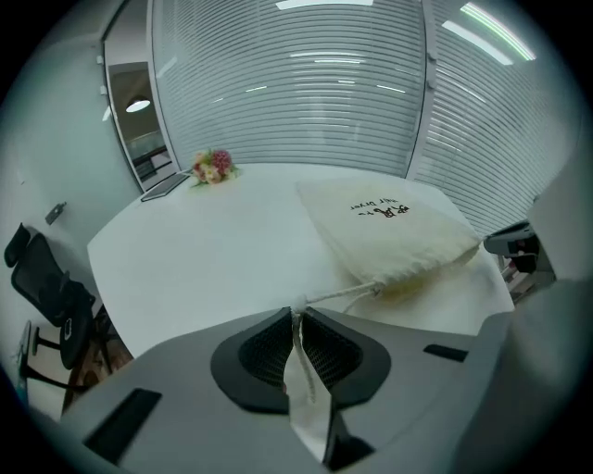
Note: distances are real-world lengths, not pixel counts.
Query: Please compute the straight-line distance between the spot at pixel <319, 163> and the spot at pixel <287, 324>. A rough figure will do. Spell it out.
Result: Five hundred twenty-three millimetres
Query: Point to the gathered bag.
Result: <394, 227>
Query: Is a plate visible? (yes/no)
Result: No
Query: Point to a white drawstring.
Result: <338, 296>
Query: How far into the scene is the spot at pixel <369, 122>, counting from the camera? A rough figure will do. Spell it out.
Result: Three hundred thirty-nine millimetres
